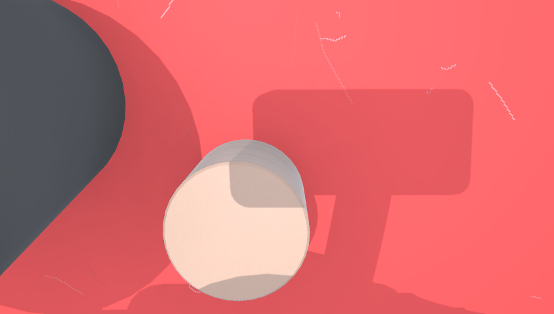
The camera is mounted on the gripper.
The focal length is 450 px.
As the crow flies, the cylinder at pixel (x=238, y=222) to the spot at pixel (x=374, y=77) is 2.5 inches.
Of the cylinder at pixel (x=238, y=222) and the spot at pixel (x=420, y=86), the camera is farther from the spot at pixel (x=420, y=86).
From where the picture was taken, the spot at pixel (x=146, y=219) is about 5.9 inches away.
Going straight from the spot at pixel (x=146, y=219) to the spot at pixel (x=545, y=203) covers 5.1 inches.
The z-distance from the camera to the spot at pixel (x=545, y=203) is 5.8 inches.
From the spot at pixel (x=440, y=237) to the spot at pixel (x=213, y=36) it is 3.8 inches.
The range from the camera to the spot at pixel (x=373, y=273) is 6.0 inches.
